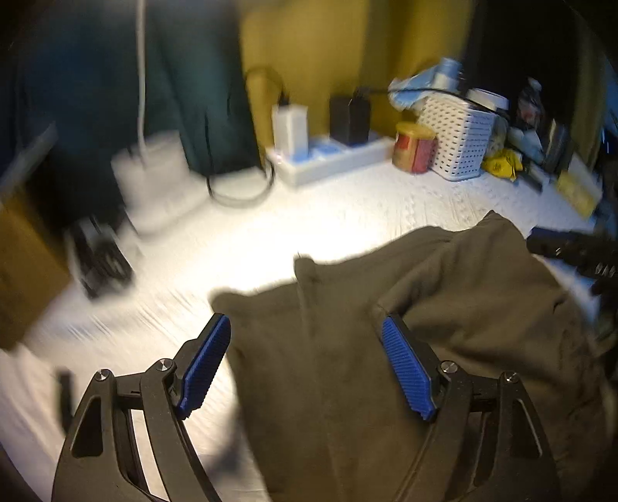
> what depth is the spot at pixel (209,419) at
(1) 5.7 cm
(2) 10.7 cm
2
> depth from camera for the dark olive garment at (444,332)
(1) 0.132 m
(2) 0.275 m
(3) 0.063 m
1
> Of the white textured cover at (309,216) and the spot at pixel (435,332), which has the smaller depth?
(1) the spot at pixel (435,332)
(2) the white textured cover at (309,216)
1
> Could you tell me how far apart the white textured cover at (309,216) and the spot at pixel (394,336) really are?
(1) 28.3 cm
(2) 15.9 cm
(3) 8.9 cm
2
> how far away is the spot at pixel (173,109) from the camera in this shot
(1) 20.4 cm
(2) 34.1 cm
1
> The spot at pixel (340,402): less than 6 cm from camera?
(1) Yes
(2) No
2
